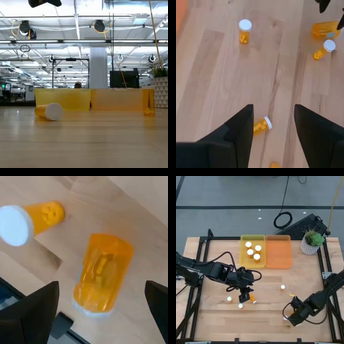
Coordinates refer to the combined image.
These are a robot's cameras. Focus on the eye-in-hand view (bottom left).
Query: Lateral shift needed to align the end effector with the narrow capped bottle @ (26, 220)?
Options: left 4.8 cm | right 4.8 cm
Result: left 4.8 cm
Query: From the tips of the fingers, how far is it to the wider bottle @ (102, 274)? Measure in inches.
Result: 0.7 in.
